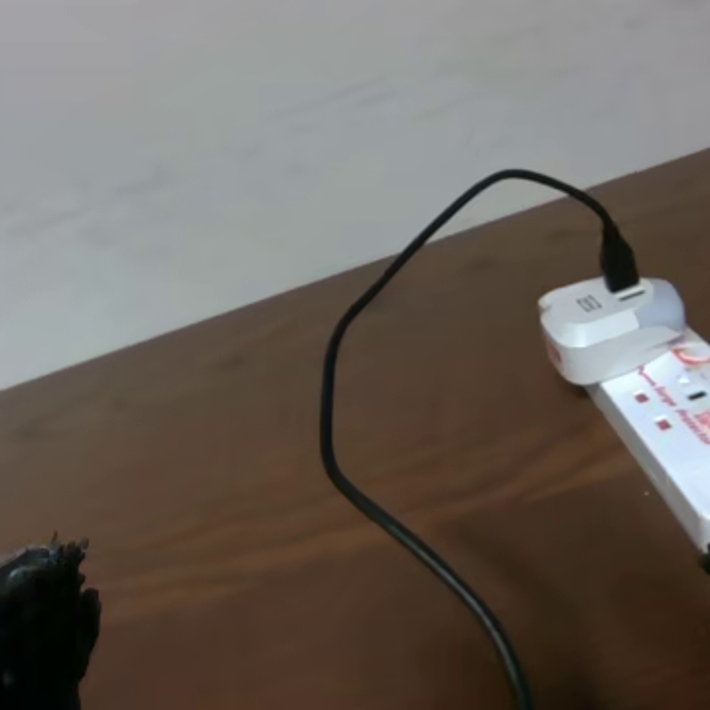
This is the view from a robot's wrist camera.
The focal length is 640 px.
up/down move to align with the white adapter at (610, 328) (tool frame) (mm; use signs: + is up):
-52
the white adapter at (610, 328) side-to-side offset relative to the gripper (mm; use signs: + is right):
+115
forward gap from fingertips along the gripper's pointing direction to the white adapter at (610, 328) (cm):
22.7
